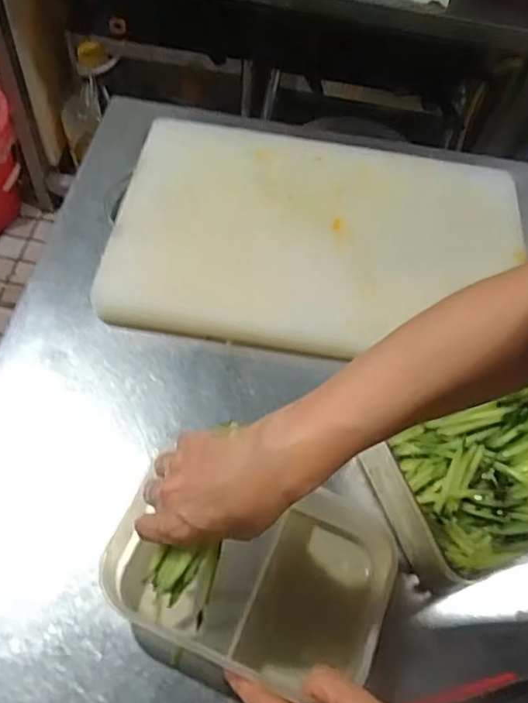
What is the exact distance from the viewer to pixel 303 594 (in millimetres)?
480

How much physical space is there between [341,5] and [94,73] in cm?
69.4

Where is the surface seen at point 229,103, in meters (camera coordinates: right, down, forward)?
(-0.086, -0.625, 1.495)

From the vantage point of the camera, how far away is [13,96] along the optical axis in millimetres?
1391

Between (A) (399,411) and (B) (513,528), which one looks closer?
(A) (399,411)

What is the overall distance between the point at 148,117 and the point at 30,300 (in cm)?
31.8

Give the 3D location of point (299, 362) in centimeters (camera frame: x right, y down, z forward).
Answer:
(3.5, 1.1, 58.9)

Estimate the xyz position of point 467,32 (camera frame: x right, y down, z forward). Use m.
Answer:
(0.367, -0.577, 1.072)

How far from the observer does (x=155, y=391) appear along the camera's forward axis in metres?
0.565

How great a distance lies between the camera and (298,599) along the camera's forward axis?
0.478 m

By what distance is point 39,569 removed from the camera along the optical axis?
0.471m

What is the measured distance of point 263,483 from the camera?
343 millimetres

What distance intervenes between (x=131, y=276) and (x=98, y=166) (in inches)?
7.05

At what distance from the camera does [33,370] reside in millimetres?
559

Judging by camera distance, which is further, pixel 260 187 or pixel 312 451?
pixel 260 187

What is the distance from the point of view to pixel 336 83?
1.418 m

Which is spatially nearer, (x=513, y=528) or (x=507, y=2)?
(x=513, y=528)

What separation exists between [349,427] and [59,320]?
0.361 meters

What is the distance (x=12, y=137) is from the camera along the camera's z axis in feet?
4.765

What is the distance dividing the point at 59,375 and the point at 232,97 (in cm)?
113.5

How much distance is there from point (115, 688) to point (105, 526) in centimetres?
11.8

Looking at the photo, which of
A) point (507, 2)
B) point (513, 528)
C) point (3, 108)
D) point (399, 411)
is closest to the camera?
point (399, 411)

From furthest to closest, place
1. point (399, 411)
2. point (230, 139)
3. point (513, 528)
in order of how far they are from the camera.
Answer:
point (230, 139) > point (513, 528) > point (399, 411)
